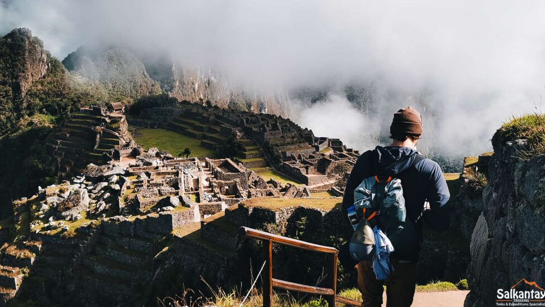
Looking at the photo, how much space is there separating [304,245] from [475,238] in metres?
2.40

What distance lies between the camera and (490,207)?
4.93 meters

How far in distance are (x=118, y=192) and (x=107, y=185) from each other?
1.77 metres

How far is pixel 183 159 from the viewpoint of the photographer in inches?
1155

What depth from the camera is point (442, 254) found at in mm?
12034

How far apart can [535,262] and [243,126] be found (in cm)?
5105

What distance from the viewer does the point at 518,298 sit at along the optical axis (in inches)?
149

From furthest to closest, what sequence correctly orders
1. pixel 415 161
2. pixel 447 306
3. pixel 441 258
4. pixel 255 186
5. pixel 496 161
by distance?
pixel 255 186
pixel 441 258
pixel 447 306
pixel 496 161
pixel 415 161

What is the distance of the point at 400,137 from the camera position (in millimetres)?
4084

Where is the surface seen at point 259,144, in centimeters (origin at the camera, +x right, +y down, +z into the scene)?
(-151, -106, 4938)

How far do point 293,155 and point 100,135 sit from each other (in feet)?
68.7

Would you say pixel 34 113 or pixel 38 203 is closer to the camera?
pixel 38 203

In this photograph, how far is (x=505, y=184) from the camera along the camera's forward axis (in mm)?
4566

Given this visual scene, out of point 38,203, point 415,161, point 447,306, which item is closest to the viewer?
point 415,161

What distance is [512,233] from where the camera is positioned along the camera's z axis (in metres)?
4.11

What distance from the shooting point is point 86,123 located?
5210cm

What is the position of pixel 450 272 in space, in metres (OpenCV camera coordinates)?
(4.58, 3.06, 11.25)

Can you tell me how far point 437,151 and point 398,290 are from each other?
75426mm

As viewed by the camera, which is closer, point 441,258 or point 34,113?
point 441,258

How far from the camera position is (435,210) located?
154 inches

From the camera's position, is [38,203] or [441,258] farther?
[38,203]

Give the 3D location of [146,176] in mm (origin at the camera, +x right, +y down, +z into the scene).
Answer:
(-6298, 1171, 21927)

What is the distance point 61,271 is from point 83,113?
138 feet
